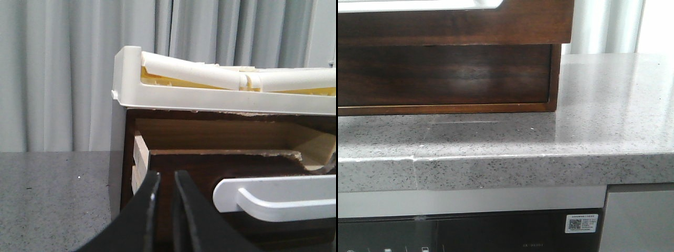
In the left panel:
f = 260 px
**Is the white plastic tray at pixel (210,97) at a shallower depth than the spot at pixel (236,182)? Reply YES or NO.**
NO

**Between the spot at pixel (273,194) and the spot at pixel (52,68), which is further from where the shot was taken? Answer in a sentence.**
In this photo, of the spot at pixel (52,68) and the spot at pixel (273,194), the more distant one is the spot at pixel (52,68).

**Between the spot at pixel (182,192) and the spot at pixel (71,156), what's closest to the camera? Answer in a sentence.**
In the depth comparison of the spot at pixel (182,192) and the spot at pixel (71,156), the closer one is the spot at pixel (182,192).

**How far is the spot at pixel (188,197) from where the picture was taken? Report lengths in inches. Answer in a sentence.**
The spot at pixel (188,197) appears at a camera distance of 3.5 inches.

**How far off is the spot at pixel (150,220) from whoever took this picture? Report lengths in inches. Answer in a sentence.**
Relative to the camera, the spot at pixel (150,220) sits at a depth of 2.9 inches.

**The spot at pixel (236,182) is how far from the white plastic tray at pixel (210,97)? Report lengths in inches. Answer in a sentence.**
A straight line from the white plastic tray at pixel (210,97) to the spot at pixel (236,182) would be 5.6 inches long.

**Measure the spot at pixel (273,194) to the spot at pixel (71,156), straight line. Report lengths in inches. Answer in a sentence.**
The actual distance between the spot at pixel (273,194) and the spot at pixel (71,156) is close to 26.3 inches.

